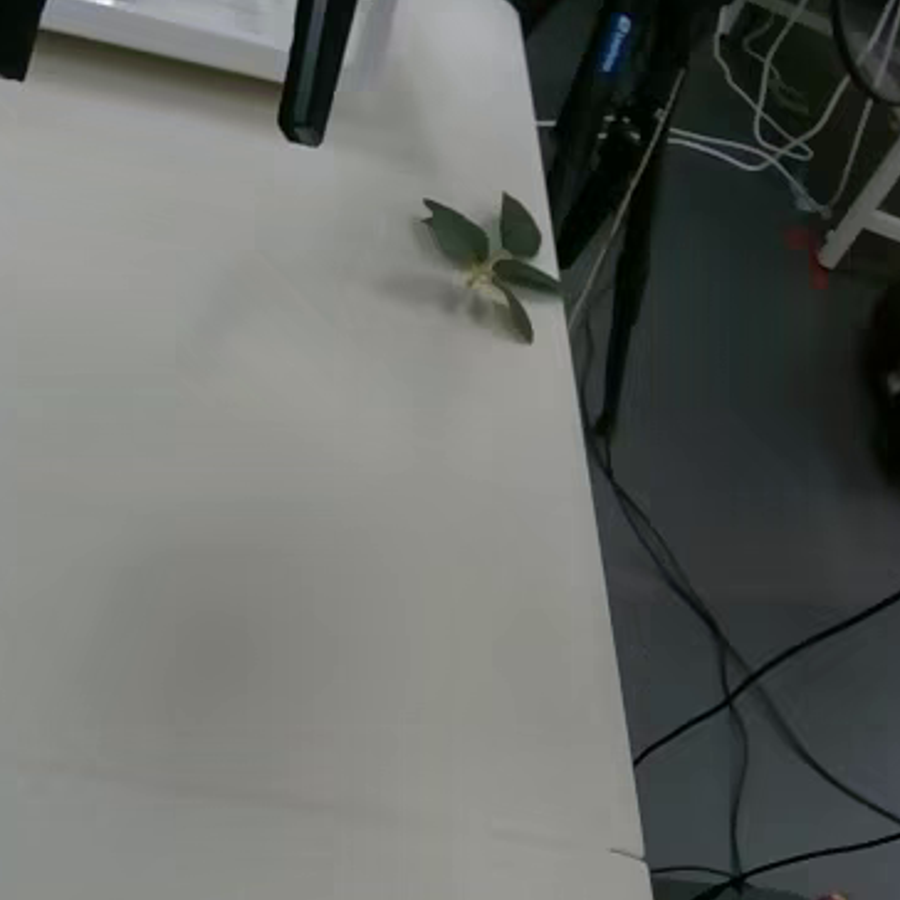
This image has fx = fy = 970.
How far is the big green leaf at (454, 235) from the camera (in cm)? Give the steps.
Physical size ≈ 4.3 cm
Edge pixels: (429, 219), (485, 256)
Size in the image = √((485 − 429)² + (256 − 219)²) = 67 px
Depth = focal length × physical size / size in the image = 970 × 4.3 / 67 = 62.3 cm
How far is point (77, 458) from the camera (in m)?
0.398
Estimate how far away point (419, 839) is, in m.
0.341
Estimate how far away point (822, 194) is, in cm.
294.3
